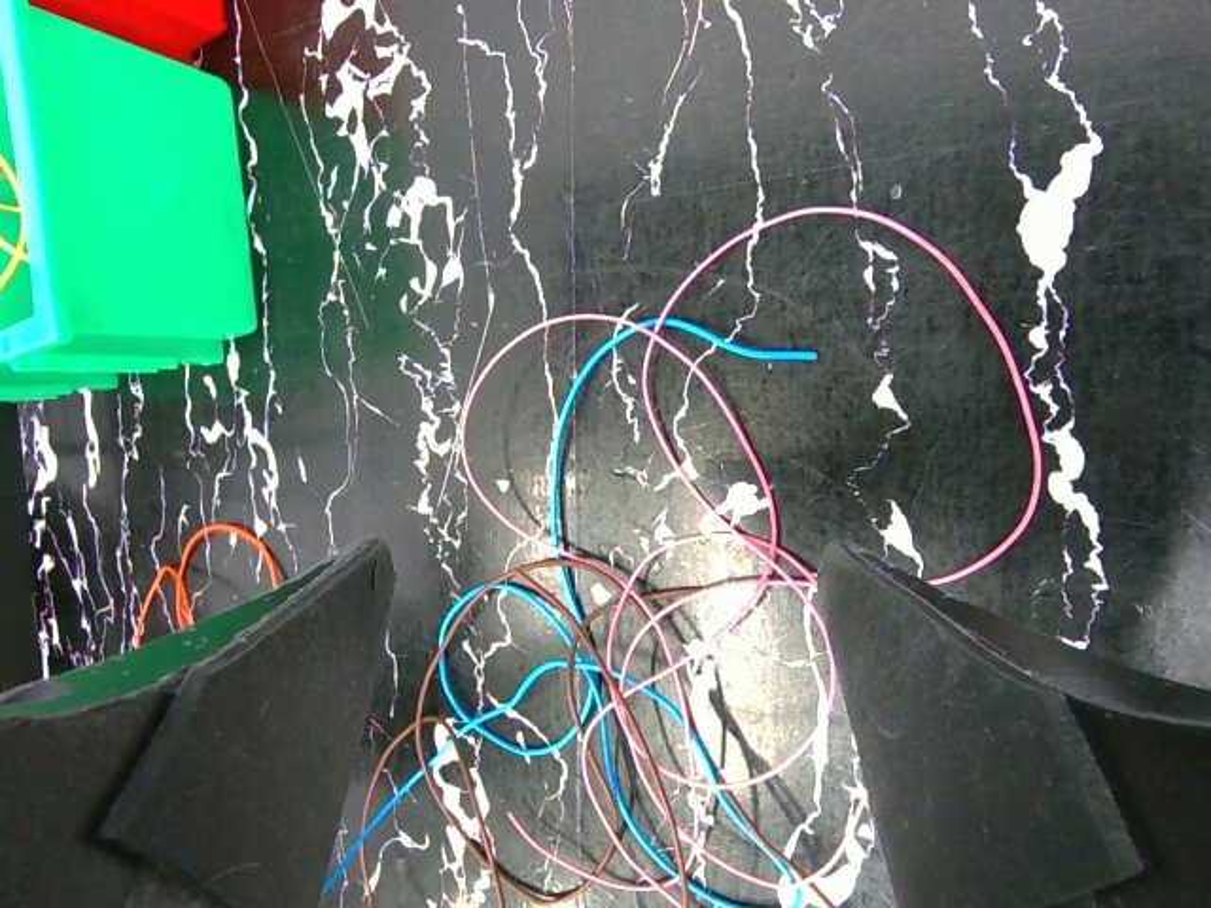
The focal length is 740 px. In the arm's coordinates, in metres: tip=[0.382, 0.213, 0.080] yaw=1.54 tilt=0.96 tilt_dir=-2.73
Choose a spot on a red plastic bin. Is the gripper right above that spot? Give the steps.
Red plastic bin: at (165, 27)
Going straight down, the gripper lands at: (731, 524)
Error right in the picture ≈ -0.219 m
Error up in the picture ≈ 0.184 m
Picture right, in the arm's axes = (cos(yaw), sin(yaw)) = (cos(1.54), sin(1.54)) = (0.031, 1.000)
Picture up, in the arm's axes = (-sin(yaw), cos(yaw)) = (-1.000, 0.031)
Move = error right · picture right + error up · picture up = -0.219 · (0.031, 1.000) + 0.184 · (-1.000, 0.031) = (-0.191, -0.213) m
Goal = tip + move = (0.382, 0.213) + (-0.191, -0.213) = (0.191, 0.000) m
Distance to move = √((-0.191)² + (-0.213)²) = 0.286 m
Lined up (within 0.02 m)? 0.286 ≥ 0.02, so no
